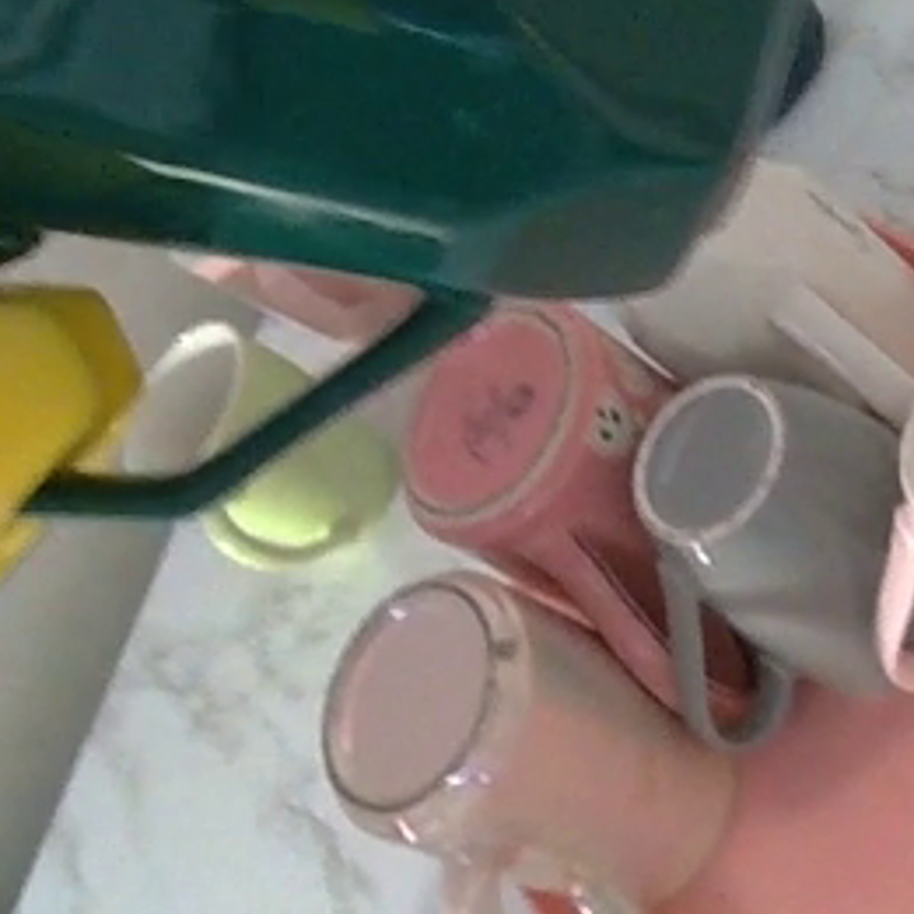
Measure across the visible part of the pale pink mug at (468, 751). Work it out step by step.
Physical span ~ 12.7 cm
Edges: (351, 646), (642, 908)
Apparent span = sqrt((642 - 351)**2 + (908 - 646)**2) = 392 px
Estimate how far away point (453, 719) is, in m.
0.40
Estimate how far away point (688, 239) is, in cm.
16.3
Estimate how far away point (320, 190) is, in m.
0.15
